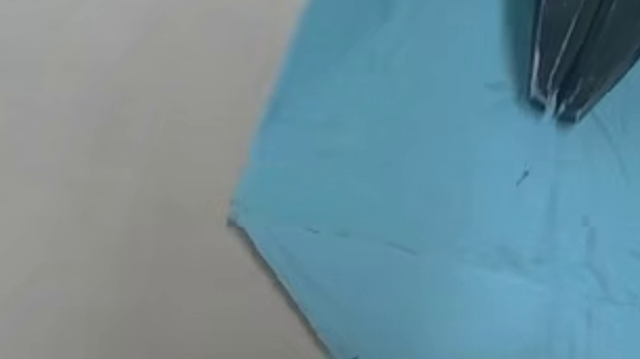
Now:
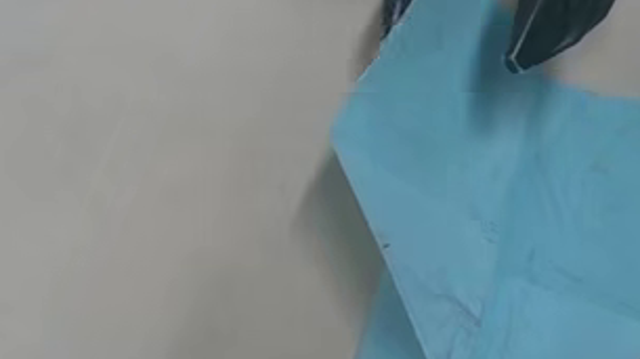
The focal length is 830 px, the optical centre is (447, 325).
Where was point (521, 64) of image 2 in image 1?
moved
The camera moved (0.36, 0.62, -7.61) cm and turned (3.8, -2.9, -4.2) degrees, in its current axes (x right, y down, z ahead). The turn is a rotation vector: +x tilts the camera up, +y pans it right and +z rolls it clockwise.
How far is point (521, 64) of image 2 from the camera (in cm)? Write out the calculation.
In image 1: it moved, so can't triangulate
Depth by eye: about 18.4 cm
